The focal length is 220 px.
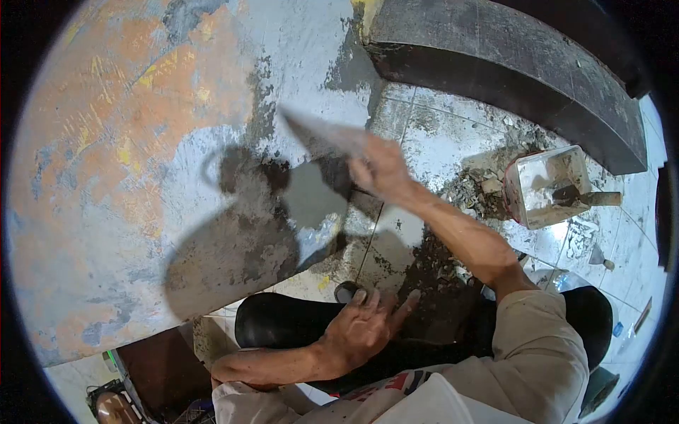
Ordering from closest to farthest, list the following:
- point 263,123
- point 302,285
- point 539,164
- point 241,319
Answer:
point 263,123, point 241,319, point 539,164, point 302,285

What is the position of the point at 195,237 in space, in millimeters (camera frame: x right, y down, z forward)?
(-178, 25, 221)

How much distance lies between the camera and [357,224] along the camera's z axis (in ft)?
2.129

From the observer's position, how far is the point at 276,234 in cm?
38.6

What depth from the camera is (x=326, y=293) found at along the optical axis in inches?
27.90

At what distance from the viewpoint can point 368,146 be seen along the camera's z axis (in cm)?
28.0

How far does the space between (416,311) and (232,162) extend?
2.036ft

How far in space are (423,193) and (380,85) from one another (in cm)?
43.8

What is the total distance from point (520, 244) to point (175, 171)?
0.742 metres

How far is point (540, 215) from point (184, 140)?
2.340ft

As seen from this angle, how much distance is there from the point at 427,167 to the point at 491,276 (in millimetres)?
356

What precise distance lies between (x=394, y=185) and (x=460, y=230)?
129mm

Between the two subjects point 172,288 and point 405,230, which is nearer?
point 172,288

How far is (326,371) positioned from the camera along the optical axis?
22.4 centimetres

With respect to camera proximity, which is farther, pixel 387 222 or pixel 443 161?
pixel 387 222

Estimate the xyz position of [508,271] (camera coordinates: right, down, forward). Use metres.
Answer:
(0.264, 0.086, 0.261)

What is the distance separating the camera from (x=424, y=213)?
0.330m

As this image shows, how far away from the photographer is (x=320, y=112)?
375mm

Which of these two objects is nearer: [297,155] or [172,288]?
[172,288]

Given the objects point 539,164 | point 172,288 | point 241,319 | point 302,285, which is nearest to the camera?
point 172,288

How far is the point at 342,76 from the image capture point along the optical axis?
0.391m

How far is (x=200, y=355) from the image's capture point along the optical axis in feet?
4.235

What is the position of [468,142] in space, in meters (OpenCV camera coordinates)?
(0.351, -0.204, 0.502)
